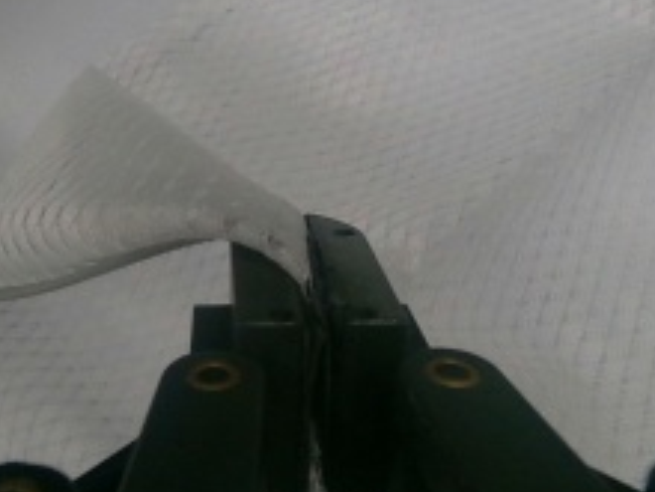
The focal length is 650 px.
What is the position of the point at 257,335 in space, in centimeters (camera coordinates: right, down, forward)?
(-0.9, 1.1, 7.9)

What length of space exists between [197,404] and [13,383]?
0.477ft

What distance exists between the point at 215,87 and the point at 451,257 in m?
0.10

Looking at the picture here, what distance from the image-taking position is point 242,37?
24.4 cm

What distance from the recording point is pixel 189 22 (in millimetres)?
249

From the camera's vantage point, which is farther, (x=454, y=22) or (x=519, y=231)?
(x=454, y=22)

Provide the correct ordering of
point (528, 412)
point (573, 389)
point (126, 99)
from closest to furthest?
point (528, 412) < point (573, 389) < point (126, 99)

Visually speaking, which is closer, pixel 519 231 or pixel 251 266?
pixel 251 266

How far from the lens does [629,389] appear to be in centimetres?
18.8

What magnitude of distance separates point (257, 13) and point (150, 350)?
0.450ft

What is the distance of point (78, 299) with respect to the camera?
197 millimetres

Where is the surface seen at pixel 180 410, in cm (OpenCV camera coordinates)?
(-1.5, 1.7, 6.5)

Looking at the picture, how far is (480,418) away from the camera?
0.07 meters

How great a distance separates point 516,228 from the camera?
20.8 cm

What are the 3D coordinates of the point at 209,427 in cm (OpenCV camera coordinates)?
(-1.2, 1.8, 6.3)

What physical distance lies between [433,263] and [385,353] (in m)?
0.13

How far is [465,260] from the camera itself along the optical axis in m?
0.20

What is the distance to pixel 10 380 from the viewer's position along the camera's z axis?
184 mm

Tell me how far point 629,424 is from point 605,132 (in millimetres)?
92

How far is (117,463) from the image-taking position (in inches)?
2.53

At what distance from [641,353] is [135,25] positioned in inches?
8.27

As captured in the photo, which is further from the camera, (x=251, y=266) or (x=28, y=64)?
(x=28, y=64)

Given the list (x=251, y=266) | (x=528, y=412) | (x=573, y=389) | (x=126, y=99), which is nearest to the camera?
(x=528, y=412)
